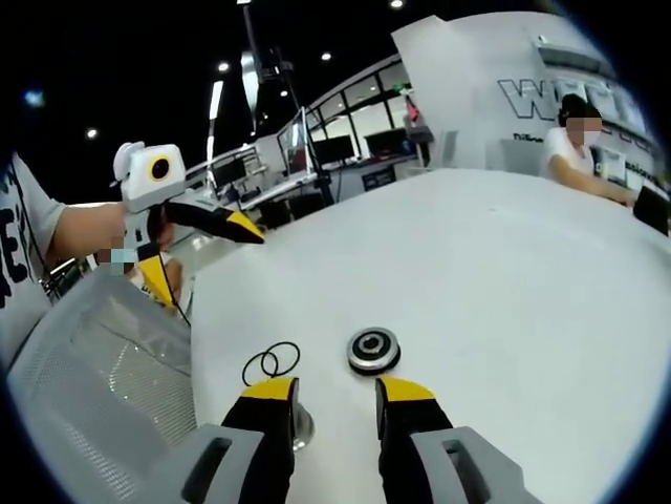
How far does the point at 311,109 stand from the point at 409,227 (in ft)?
15.786

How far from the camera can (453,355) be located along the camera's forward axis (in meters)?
0.155

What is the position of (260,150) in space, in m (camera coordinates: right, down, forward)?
(-1.775, -2.710, 4.410)

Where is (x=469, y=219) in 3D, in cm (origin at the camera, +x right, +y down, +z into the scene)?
(25.7, -9.4, 37.3)

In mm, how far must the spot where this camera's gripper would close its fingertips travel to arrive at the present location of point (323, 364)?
66

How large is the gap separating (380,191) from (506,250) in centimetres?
56.6

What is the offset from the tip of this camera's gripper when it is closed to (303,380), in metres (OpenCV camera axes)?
(-0.033, 0.035, 0.049)

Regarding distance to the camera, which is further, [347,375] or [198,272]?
[198,272]

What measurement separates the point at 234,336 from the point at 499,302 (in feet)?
1.013

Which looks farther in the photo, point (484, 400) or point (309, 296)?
point (309, 296)

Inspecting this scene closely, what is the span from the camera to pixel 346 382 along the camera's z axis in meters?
0.163

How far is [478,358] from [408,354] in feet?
0.202

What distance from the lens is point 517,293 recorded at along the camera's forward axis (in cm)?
18.3

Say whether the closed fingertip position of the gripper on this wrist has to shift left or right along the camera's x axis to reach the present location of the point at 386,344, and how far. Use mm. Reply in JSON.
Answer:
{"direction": "right", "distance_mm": 34}

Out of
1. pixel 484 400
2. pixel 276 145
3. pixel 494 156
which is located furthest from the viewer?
pixel 276 145

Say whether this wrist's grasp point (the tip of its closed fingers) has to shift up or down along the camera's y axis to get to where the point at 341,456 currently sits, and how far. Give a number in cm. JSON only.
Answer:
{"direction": "down", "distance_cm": 6.3}

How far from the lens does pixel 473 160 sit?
176.3 cm

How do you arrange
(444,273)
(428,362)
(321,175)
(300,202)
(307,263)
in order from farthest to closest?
(300,202) > (321,175) > (307,263) > (444,273) > (428,362)

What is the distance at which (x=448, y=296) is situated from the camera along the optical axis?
8.54 inches

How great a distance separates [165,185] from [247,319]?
0.659 ft

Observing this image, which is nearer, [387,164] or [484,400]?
[484,400]

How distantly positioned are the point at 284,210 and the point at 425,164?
2033 mm

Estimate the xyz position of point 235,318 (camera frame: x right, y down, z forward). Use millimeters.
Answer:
(-143, 71, 284)

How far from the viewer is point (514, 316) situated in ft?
0.532

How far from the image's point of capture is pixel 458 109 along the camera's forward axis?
157.3 centimetres

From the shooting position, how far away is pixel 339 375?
0.172m

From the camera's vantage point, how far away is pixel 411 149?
7.303 ft
